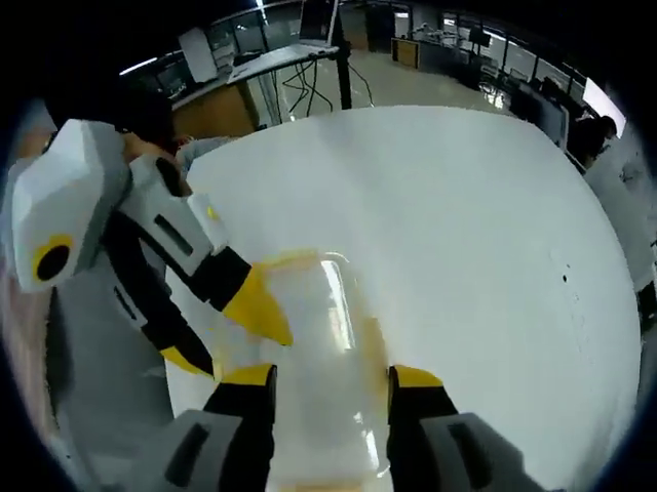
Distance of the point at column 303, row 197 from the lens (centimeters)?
Estimated at 28.2 cm.
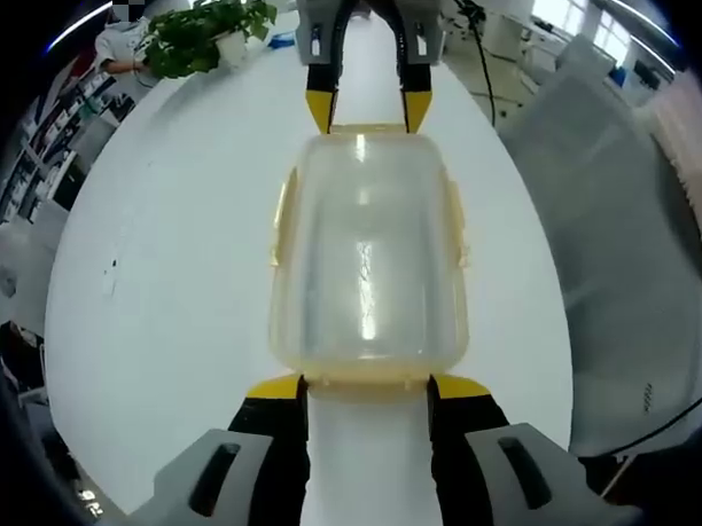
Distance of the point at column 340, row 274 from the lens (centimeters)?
Estimated at 17.8 cm.
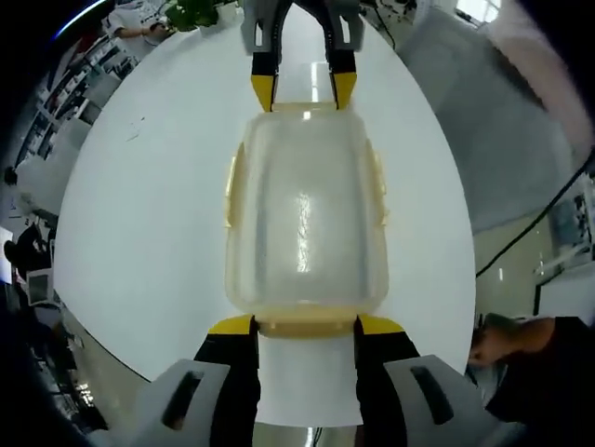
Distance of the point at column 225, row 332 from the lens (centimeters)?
Estimated at 8.3 cm.
